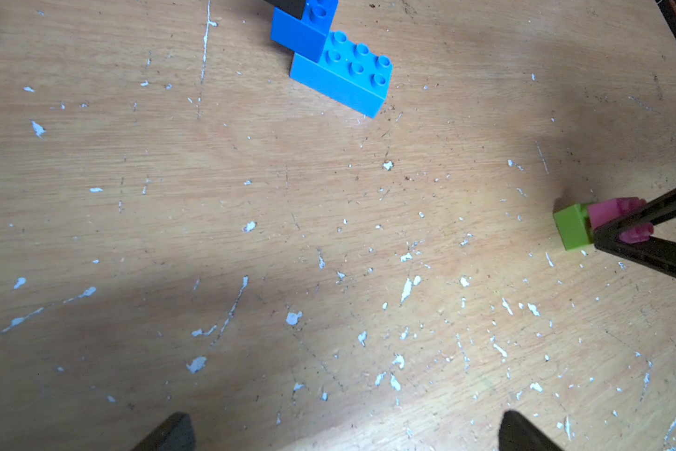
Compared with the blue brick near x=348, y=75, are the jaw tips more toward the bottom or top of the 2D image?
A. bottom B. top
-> A
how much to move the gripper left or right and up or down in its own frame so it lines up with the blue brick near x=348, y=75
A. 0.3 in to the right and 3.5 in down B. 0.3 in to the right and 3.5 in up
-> B
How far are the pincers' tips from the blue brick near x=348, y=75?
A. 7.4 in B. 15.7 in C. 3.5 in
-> A
